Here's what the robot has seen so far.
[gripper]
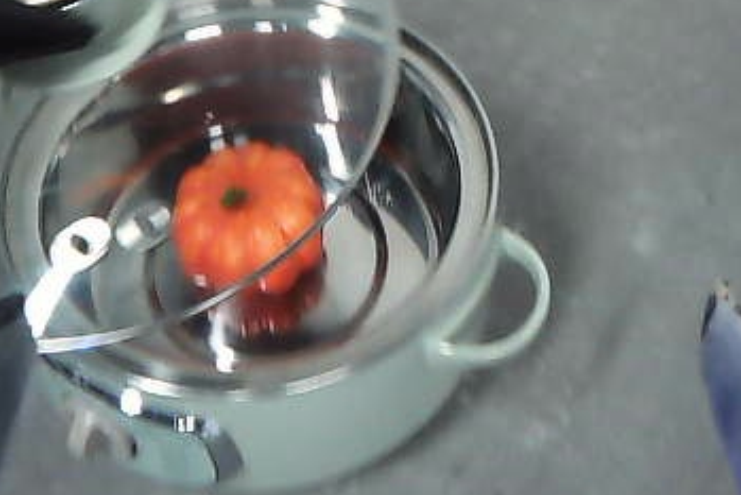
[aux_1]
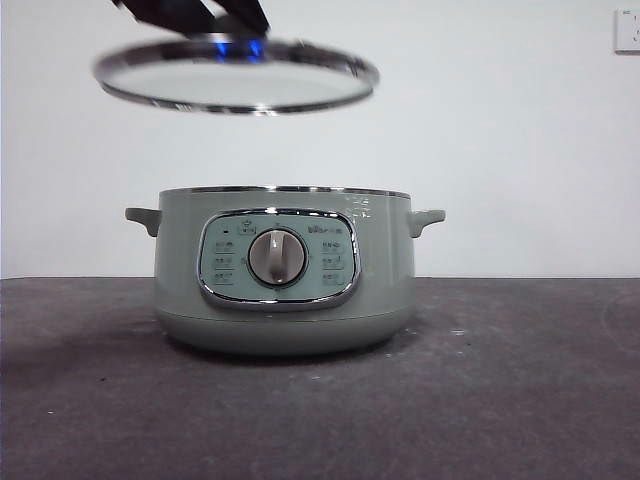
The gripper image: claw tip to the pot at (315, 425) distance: 0.30 m.
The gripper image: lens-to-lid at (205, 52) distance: 0.52 m.
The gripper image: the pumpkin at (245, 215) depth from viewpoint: 0.47 m.
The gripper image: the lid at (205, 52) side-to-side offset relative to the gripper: 0.09 m left.
